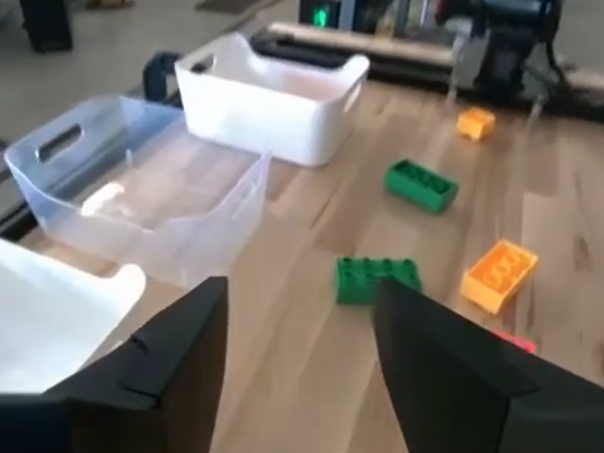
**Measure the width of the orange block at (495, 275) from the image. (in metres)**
Around 0.035 m across.

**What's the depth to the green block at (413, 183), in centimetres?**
I'd estimate 46.7 cm.

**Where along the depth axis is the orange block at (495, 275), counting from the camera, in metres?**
I'd estimate 0.369 m.

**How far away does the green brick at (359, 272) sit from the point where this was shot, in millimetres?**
I'd say 375 mm.

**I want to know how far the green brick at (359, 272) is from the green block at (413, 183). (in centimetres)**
It comes to 13.8 cm.

